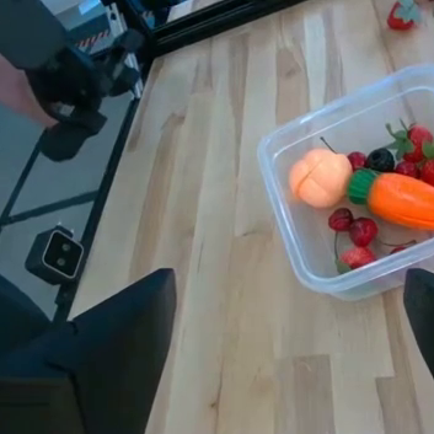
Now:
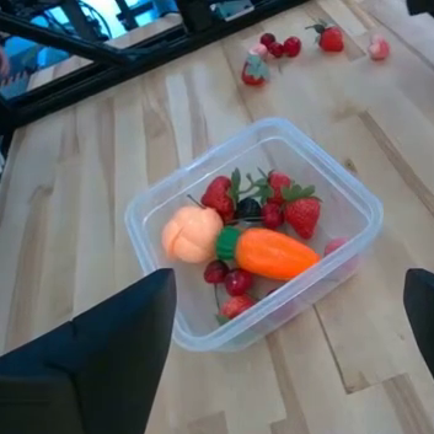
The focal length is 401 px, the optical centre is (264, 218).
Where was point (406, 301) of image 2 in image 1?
on the gripper
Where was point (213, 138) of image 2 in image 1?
[348, 84]
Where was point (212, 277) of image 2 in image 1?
[337, 224]
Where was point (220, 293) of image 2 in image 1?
[341, 242]
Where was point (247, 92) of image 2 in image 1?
[391, 37]
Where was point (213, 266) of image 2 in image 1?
[338, 214]
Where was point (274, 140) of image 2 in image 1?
[421, 91]
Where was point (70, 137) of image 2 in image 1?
[204, 69]
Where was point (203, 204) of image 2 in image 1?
[335, 149]
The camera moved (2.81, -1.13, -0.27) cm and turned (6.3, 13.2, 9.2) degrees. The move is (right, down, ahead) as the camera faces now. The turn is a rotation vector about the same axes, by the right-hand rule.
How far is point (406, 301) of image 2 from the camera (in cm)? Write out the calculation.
Match in image 1: it moves with the camera, so can't triangulate
Depth by eye ≈ 10.8 cm
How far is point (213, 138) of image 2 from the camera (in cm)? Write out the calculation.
Match in image 1: (348, 84)
Lens distortion: small
Corrected for the turn = (348, 84) rotated by (-6.3, -13.2, -9.2) degrees = (236, 129)
Disparity in x = 236 - 213 = 23 px
Pixels from centre = 236 - 264 = -28 px
Depth = (focal length * move right - pixels from centre * move ahead) / disparity = (401 * 2.81 - (-28) * (-0.27)) / 23 = (1126.81 - 7.56) / 23 = 1119.25 / 23 = 48.7 cm
